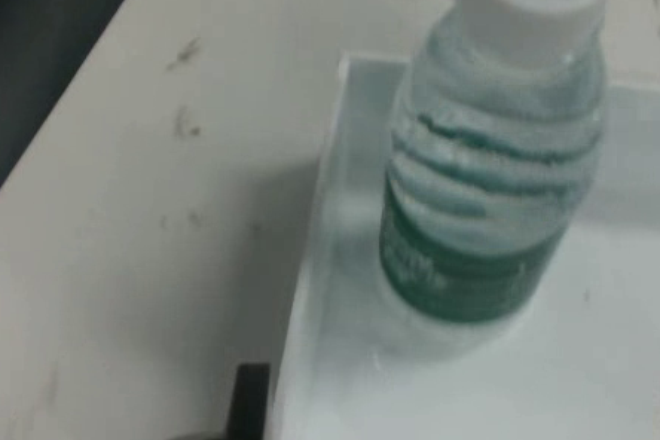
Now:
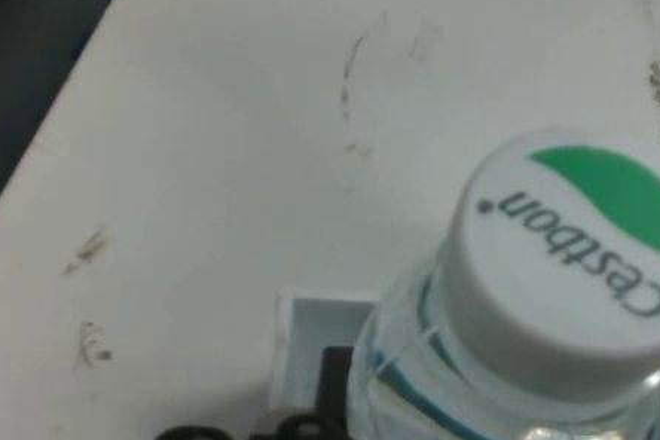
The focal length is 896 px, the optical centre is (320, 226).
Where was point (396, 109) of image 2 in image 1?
out of view
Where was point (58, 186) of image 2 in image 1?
[162, 4]
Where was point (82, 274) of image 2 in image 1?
[181, 71]
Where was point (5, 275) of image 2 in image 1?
[119, 68]
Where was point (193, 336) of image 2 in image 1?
[265, 122]
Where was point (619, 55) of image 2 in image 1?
out of view
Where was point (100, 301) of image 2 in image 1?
[193, 91]
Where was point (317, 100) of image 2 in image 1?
out of view
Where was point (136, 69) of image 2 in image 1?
out of view
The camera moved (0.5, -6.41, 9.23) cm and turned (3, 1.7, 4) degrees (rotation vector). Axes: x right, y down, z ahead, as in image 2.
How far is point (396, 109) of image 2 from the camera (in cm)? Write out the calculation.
Match in image 1: out of view, so can't triangulate
Depth ~ 36.4 cm
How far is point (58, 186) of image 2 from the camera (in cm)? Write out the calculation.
Match in image 1: (162, 4)
Lens distortion: small
Corrected for the turn = (162, 4) rotated by (-3, -1.7, -4) degrees = (123, 64)
Parallax in y = 64 - 186 = -122 px
Pixels from centre = 64 - 226 = -162 px
Depth = (focal length * move down - pixels from centre * move ahead) / parallax = (896 * (-6.41) - (-162) * 9.23) / (-122) = (-5743.36 - (-1495.26)) / (-122) = -4248.1 / (-122) = 34.8 cm
